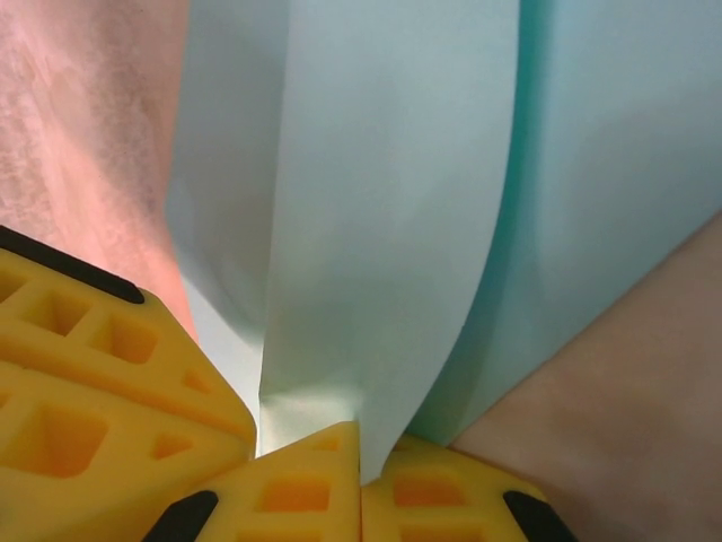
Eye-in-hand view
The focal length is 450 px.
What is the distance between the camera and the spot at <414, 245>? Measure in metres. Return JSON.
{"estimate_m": 0.067}
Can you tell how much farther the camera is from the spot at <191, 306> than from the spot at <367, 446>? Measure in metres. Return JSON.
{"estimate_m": 0.053}
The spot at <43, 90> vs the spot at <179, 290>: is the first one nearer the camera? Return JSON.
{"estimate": false}
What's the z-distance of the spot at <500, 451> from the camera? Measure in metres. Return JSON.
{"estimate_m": 0.070}
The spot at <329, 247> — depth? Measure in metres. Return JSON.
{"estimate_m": 0.079}
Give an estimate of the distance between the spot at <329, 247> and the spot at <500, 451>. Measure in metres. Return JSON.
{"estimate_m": 0.044}
